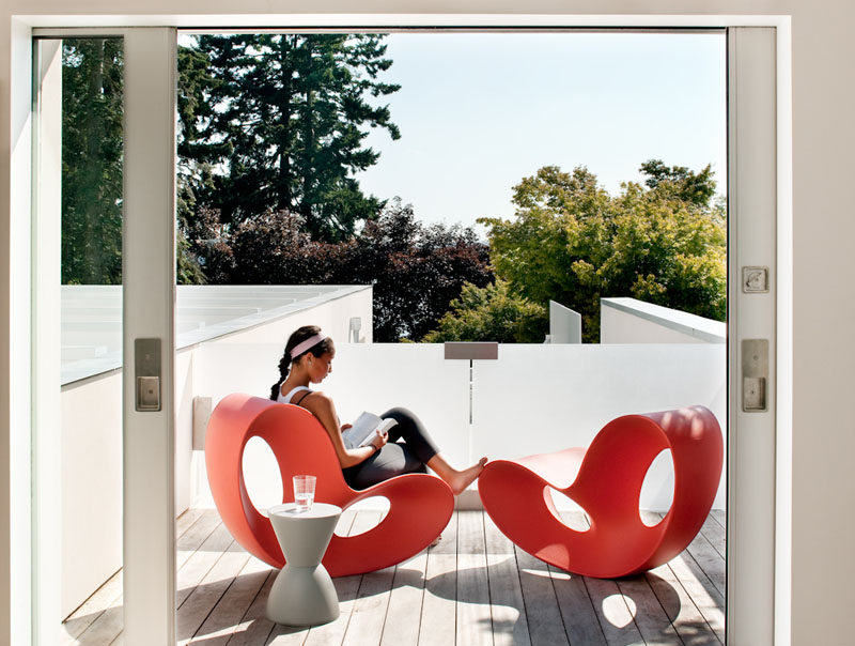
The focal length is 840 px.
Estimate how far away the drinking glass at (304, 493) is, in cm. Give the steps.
Edges: (304, 474), (304, 511)
Real size ≈ 13.2 cm
Size in pixels = 511 - 474 = 37 px
Distance from the camera = focal length × real size / size in pixels = 840 × 13.2 / 37 = 299.7 cm
